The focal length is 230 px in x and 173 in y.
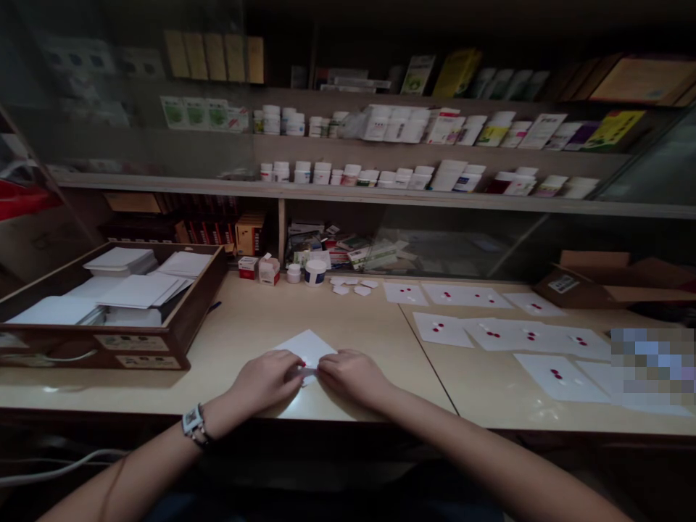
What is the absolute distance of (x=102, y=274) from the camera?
0.407m

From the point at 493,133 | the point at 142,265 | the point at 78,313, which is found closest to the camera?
the point at 78,313

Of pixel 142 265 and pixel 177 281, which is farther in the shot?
pixel 142 265

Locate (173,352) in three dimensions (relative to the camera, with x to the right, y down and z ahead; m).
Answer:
(-0.266, 0.188, 0.305)

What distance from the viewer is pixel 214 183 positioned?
0.430 m

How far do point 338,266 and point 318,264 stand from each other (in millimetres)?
129

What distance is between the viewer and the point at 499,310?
0.669 metres

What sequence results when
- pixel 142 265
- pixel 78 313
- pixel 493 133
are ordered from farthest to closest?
pixel 493 133
pixel 142 265
pixel 78 313

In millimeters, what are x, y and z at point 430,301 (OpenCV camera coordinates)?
(202, 138, 649)

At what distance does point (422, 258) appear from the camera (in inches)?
31.99

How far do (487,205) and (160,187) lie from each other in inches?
27.96

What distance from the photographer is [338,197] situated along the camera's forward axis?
501mm

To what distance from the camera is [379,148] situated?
0.507 m

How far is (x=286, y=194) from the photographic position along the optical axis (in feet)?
1.541

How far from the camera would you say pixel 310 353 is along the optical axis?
425mm

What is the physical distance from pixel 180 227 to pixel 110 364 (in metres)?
0.447

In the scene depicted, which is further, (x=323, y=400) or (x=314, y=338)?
(x=314, y=338)

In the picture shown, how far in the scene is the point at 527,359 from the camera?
0.537 m

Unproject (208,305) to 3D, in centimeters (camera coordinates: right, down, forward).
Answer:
(-30.9, 13.1, 45.8)

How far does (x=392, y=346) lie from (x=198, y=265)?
18.94 inches

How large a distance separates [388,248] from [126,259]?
0.660 meters

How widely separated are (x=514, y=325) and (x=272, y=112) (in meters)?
0.812

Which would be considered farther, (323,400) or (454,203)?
(454,203)
